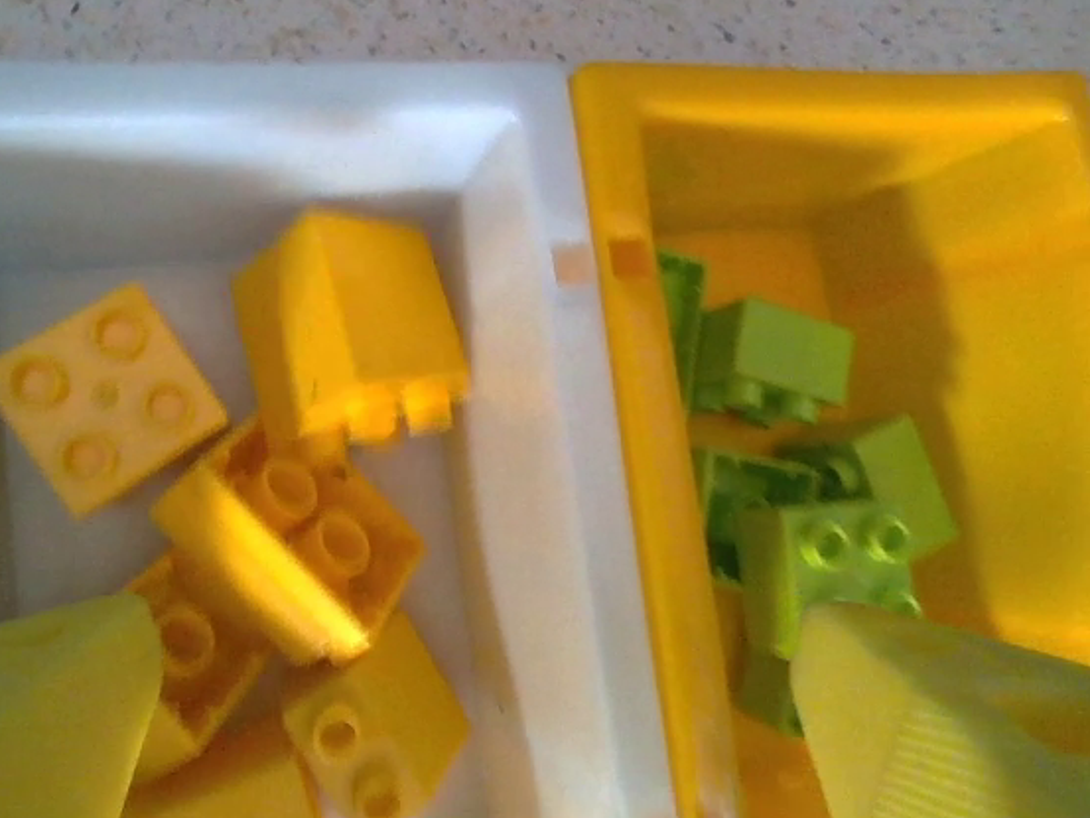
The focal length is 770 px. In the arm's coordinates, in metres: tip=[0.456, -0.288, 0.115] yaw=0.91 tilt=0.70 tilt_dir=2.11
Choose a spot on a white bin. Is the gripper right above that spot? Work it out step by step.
White bin: at (0, 192)
Going straight down, the gripper lands at: (381, 580)
Gap right in the picture ≈ -0.068 m
Gap up in the picture ≈ 0.064 m
Picture right, in the arm's axes = (cos(yaw), sin(yaw)) = (cos(0.91), sin(0.91)) = (0.614, 0.790)
Picture up, in the arm's axes = (-sin(yaw), cos(yaw)) = (-0.790, 0.614)
Move = gap right × picture right + gap up × picture up = -0.068 × (0.614, 0.790) + 0.064 × (-0.790, 0.614) = (-0.092, -0.014) m
New position = tip + move = (0.456, -0.288) + (-0.092, -0.014) = (0.364, -0.302) m
Distance to move = √((-0.092)² + (-0.014)²) = 0.093 m
Lined up (within 0.02 m)? 0.093 ≥ 0.02, so no
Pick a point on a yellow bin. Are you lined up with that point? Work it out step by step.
Yellow bin: at (911, 209)
Going straight down, the gripper lands at: (381, 580)
Gap right in the picture ≈ 0.133 m
Gap up in the picture ≈ 0.090 m
Picture right, in the arm's axes = (cos(yaw), sin(yaw)) = (cos(0.91), sin(0.91)) = (0.614, 0.790)
Picture up, in the arm's axes = (-sin(yaw), cos(yaw)) = (-0.790, 0.614)
Move = gap right × picture right + gap up × picture up = 0.133 × (0.614, 0.790) + 0.090 × (-0.790, 0.614) = (0.011, 0.160) m
New position = tip + move = (0.456, -0.288) + (0.011, 0.160) = (0.467, -0.128) m
Distance to move = √(0.011² + 0.160²) = 0.160 m
Lined up (within 0.02 m)? 0.160 ≥ 0.02, so no
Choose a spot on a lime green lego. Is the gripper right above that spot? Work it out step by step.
Lime green lego: at (771, 363)
Going straight down, the gripper lands at: (381, 580)
Gap right in the picture ≈ 0.092 m
Gap up in the picture ≈ 0.048 m
Picture right, in the arm's axes = (cos(yaw), sin(yaw)) = (cos(0.91), sin(0.91)) = (0.614, 0.790)
Picture up, in the arm's axes = (-sin(yaw), cos(yaw)) = (-0.790, 0.614)
Move = gap right × picture right + gap up × picture up = 0.092 × (0.614, 0.790) + 0.048 × (-0.790, 0.614) = (0.019, 0.102) m
New position = tip + move = (0.456, -0.288) + (0.019, 0.102) = (0.475, -0.186) m
Distance to move = √(0.019² + 0.102²) = 0.104 m
Lined up (within 0.02 m)? 0.104 ≥ 0.02, so no
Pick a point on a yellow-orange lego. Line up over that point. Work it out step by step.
Yellow-orange lego: at (101, 397)
Going straight down, the gripper lands at: (381, 580)
Gap right in the picture ≈ -0.053 m
Gap up in the picture ≈ 0.034 m
Picture right, in the arm's axes = (cos(yaw), sin(yaw)) = (cos(0.91), sin(0.91)) = (0.614, 0.790)
Picture up, in the arm's axes = (-sin(yaw), cos(yaw)) = (-0.790, 0.614)
Move = gap right × picture right + gap up × picture up = -0.053 × (0.614, 0.790) + 0.034 × (-0.790, 0.614) = (-0.059, -0.021) m
New position = tip + move = (0.456, -0.288) + (-0.059, -0.021) = (0.397, -0.309) m
Distance to move = √((-0.059)² + (-0.021)²) = 0.063 m
Already lined up (within 0.02 m)? 0.063 ≥ 0.02, so no
